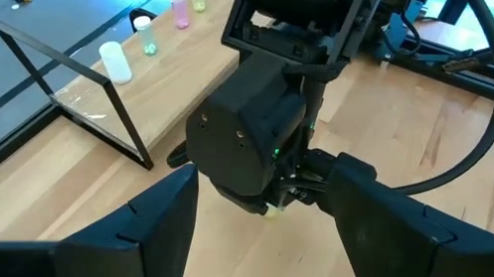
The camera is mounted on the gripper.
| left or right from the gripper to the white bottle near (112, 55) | left |
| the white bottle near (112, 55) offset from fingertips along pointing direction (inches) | 15 |
